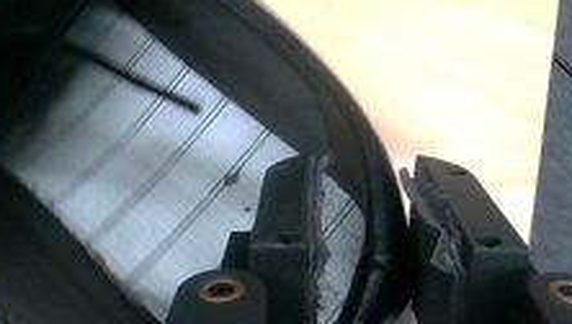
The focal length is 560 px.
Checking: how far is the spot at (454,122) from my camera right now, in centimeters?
Approximately 21.9 cm.
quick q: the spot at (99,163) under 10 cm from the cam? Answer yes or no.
No.
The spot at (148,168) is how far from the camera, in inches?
Approximately 7.6 in.
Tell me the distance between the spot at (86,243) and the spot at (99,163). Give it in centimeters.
Approximately 2.7 cm.
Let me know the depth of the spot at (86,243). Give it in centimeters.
Approximately 18.5 cm.
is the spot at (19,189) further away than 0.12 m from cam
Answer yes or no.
Yes.
